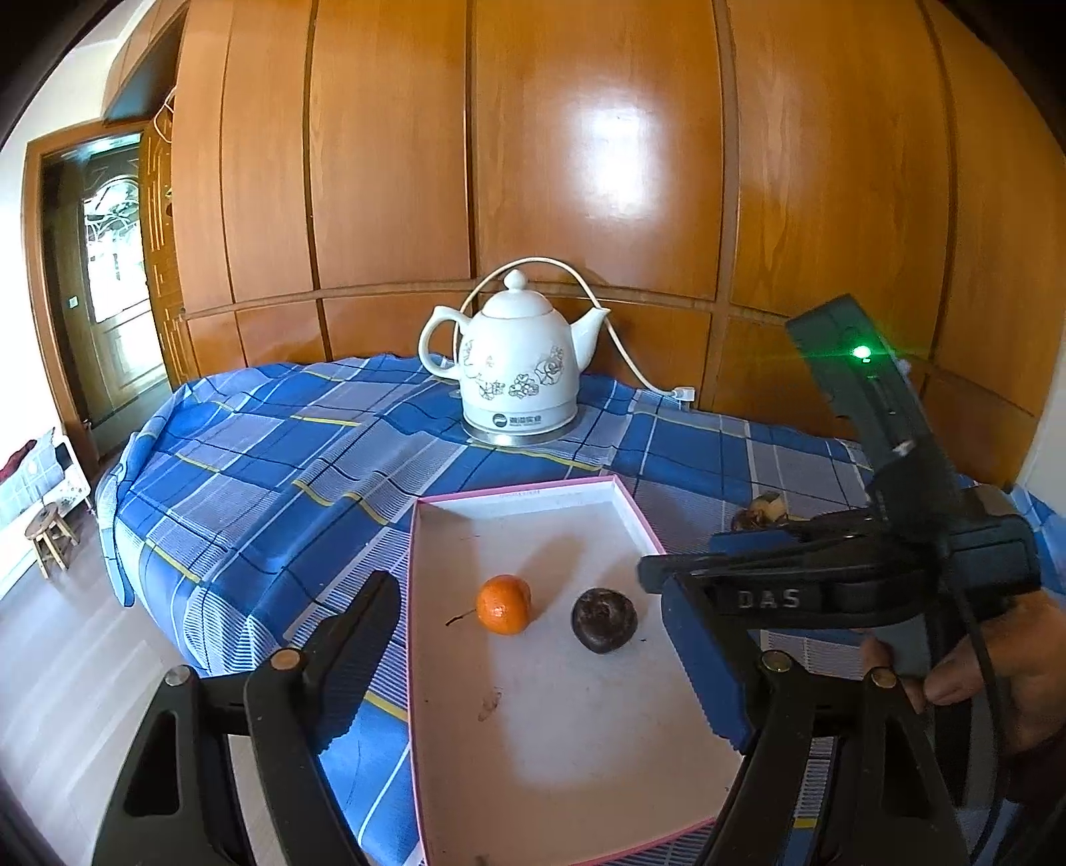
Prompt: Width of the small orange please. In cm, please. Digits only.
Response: 3.5

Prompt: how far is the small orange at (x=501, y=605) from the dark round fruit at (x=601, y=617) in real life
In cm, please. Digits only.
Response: 6.6

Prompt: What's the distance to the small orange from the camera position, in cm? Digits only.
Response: 25.0

